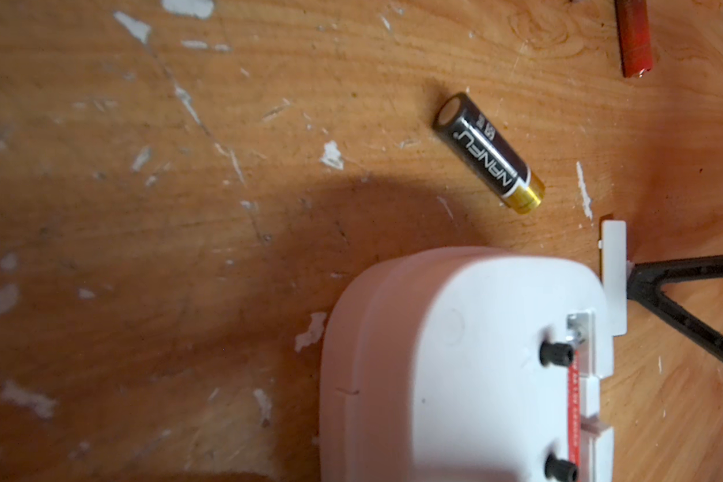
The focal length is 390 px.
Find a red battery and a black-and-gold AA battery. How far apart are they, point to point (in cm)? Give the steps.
Red battery: at (635, 41), depth: about 20.9 cm
Black-and-gold AA battery: at (466, 130), depth: about 12.2 cm
Offset across the image: about 13.1 cm
Depth offset = 20.9 - 12.2 = 8.7 cm
Straight-line distance = sqrt(offset across the image^2 + depth offset^2) = sqrt(13.1^2 + 8.7^2) = 15.7 cm
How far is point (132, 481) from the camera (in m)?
0.08
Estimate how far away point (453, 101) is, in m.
0.12
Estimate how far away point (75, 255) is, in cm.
7.2
